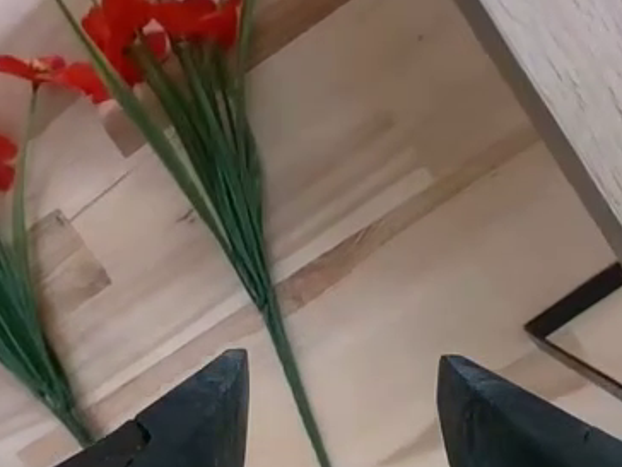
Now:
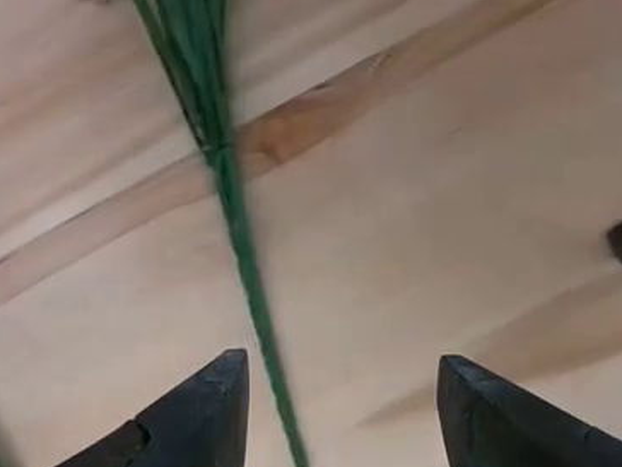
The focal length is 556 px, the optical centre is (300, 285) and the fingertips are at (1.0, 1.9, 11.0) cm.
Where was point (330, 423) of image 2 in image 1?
[356, 464]
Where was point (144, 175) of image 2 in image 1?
[220, 319]
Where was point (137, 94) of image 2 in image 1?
[212, 271]
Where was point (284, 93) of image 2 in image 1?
[301, 261]
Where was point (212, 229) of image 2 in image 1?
[265, 348]
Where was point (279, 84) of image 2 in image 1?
[298, 257]
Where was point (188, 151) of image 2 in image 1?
[246, 302]
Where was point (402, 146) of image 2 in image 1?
[380, 286]
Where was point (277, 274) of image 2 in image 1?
[310, 373]
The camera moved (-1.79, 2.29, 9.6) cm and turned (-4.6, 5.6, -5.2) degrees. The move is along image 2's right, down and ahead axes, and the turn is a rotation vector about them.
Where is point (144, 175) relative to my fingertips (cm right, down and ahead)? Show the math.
Match in image 1: (220, 319)
Lens distortion: small
With the camera's turn undone = (220, 319) rotated by (4.6, -5.6, 5.2) degrees = (163, 265)
Parallax in y = 265 - 175 = 90 px
Pixels from centre = 265 - 285 = -20 px
Depth = (focal length * move down - pixels from centre * move ahead) / parallax = (556 * 2.29 - (-20) * 9.6) / 90 = (1273.24 - (-192)) / 90 = 1465.24 / 90 = 16.3 cm
Right of the camera = (x - centre x) * depth / focal length = (144 - 300) * 16.3 / 556 = -4.6 cm
Down from the camera = (y - centre y) * depth / focal length = (175 - 285) * 16.3 / 556 = -3.2 cm
Offset = (right, down, depth) - fingertips = (-4.6, -3.2, 16.3) - (1.0, 1.9, 11.0) = (-5.6, -5.1, 5.3) cm
Between the fingers? no
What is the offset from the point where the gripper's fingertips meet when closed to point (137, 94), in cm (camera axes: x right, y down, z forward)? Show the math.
Match in image 1: (212, 271)
Lens distortion: small
With the camera's turn undone = (212, 271) rotated by (4.6, -5.6, 5.2) degrees = (158, 215)
Parallax in y = 215 - 94 = 121 px
Pixels from centre = 215 - 285 = -70 px
Depth = (focal length * move down - pixels from centre * move ahead) / parallax = (556 * 2.29 - (-70) * 9.6) / 121 = (1273.24 - (-672)) / 121 = 1945.24 / 121 = 16.1 cm
Right of the camera = (x - centre x) * depth / focal length = (137 - 300) * 16.1 / 556 = -4.7 cm
Down from the camera = (y - centre y) * depth / focal length = (94 - 285) * 16.1 / 556 = -5.5 cm
Offset = (right, down, depth) - fingertips = (-4.7, -5.5, 16.1) - (1.0, 1.9, 11.0) = (-5.7, -7.4, 5.1) cm
Between the fingers? no
